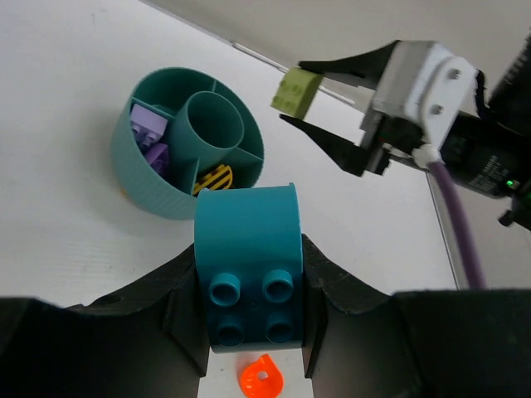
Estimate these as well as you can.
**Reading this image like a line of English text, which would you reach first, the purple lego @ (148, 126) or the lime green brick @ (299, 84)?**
The purple lego.

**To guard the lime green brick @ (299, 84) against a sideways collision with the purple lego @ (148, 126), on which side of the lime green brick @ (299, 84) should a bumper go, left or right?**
Left.

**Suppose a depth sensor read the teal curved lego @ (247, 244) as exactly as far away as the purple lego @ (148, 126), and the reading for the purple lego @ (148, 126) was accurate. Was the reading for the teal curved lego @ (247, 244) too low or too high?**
Too high.

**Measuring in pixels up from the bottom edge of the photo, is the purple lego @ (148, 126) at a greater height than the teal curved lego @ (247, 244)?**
Yes.

